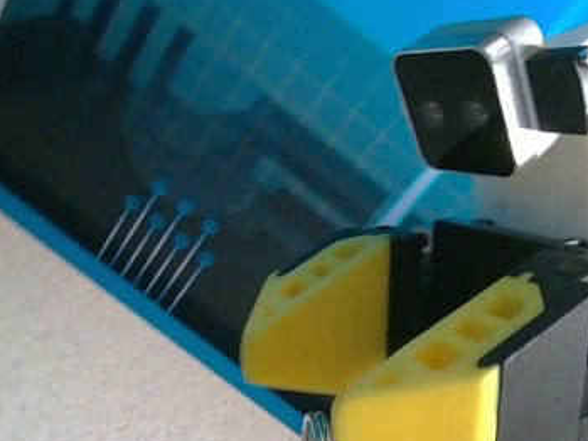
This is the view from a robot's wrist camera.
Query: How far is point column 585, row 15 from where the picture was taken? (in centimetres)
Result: Judging by eye, point column 585, row 15 is 59.5 cm from the camera.
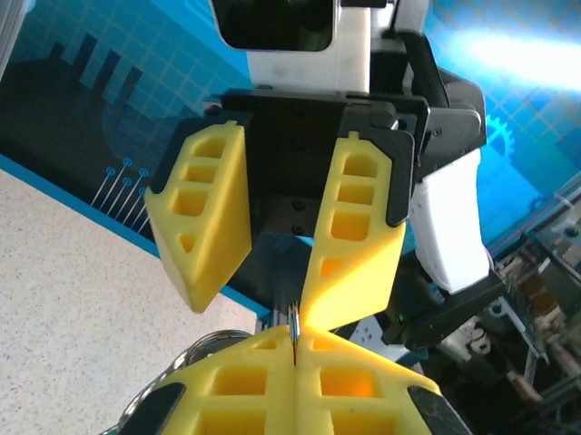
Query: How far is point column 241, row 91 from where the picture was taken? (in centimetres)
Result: Judging by eye, point column 241, row 91 is 14.5 cm from the camera.
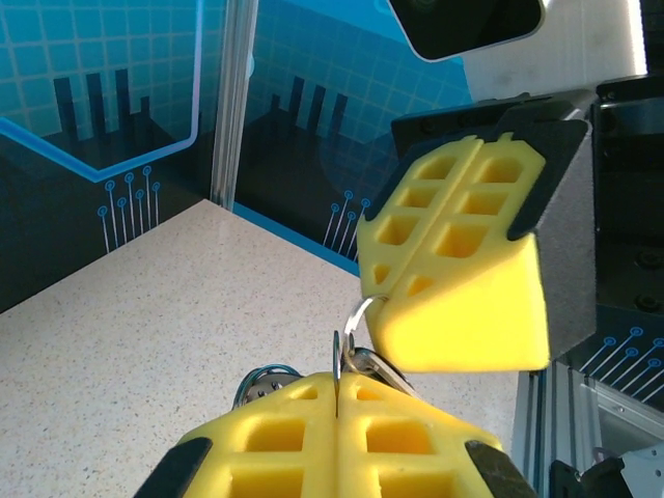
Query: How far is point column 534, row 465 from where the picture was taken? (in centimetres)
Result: Judging by eye, point column 534, row 465 is 56.5 cm from the camera.
